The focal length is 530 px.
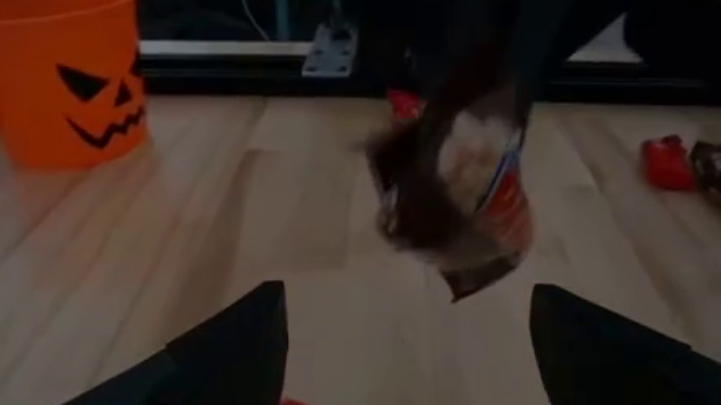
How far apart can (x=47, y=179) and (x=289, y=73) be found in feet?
0.793

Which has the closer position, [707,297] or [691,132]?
[707,297]

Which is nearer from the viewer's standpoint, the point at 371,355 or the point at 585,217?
the point at 371,355

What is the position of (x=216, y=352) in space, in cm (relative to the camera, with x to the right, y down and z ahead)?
(-2.0, 2.1, 7.4)

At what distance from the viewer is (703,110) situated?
0.512 metres

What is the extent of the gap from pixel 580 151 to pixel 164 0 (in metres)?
3.089

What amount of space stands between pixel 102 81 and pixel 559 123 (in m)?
0.387

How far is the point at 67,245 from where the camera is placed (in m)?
0.331

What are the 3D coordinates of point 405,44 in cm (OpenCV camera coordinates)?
(4.4, -15.1, 50.8)

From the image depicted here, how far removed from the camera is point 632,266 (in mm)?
314

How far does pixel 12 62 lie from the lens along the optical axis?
359 millimetres

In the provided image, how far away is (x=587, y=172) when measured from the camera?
1.342 feet

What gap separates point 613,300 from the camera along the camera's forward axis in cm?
28.9

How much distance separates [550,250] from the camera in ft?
1.075

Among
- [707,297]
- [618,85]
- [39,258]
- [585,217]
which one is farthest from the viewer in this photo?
[618,85]

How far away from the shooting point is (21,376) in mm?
247

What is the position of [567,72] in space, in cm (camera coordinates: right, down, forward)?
(21.5, -13.5, 54.2)

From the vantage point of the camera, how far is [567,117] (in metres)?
0.495

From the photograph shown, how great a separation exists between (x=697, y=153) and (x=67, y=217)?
1.538 ft

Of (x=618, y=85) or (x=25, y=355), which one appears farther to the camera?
(x=618, y=85)

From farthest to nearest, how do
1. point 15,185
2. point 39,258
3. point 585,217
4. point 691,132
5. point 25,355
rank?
1. point 691,132
2. point 15,185
3. point 585,217
4. point 39,258
5. point 25,355

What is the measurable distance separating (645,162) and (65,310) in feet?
1.364

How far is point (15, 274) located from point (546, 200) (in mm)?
346
